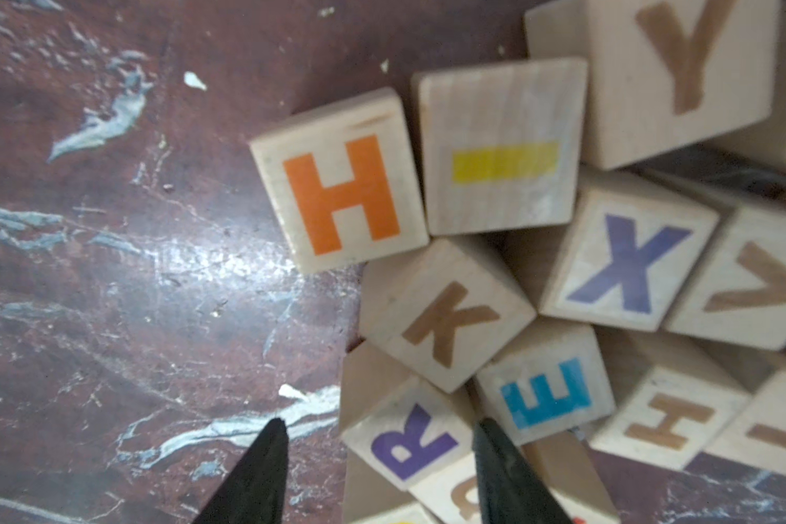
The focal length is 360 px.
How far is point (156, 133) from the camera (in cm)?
9.7
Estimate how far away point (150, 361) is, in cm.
12.7
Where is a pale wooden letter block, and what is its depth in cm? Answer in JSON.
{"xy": [335, 162], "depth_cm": 6.8}
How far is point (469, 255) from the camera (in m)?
0.078
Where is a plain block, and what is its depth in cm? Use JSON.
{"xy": [500, 115], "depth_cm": 6.5}
